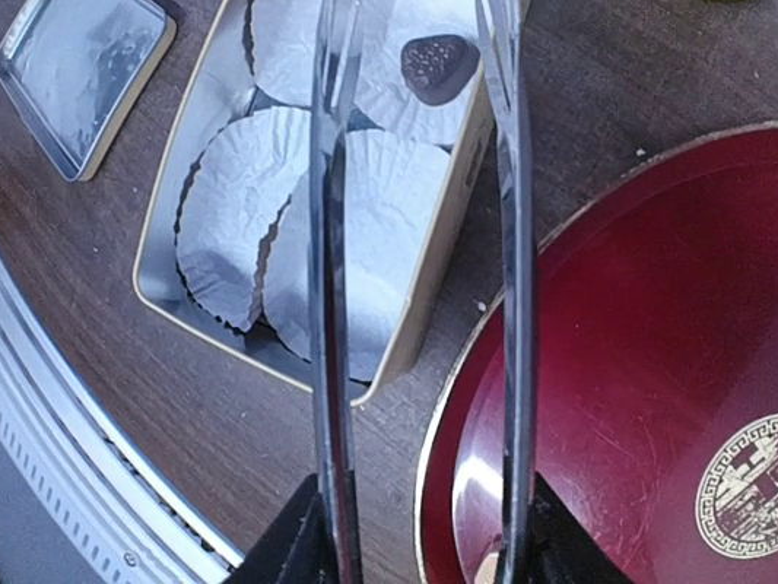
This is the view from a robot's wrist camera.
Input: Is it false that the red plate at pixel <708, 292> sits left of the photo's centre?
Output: yes
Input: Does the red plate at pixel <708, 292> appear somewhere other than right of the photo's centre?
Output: no
